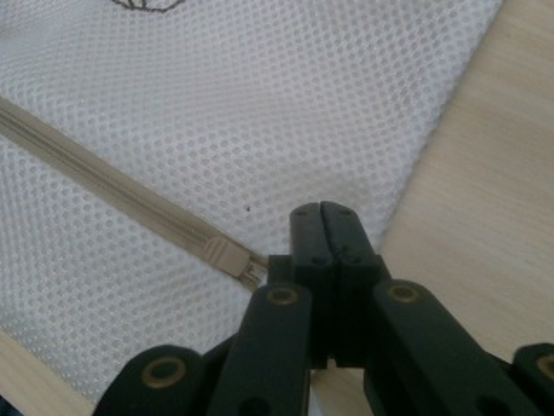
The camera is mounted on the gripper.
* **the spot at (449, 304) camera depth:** 5.1 inches
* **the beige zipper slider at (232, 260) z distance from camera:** 4.8 inches
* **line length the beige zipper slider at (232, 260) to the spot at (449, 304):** 3.0 inches
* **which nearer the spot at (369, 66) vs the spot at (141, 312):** the spot at (141, 312)
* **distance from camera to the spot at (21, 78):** 6.5 inches
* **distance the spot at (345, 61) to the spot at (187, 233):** 3.6 inches
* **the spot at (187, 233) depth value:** 5.2 inches
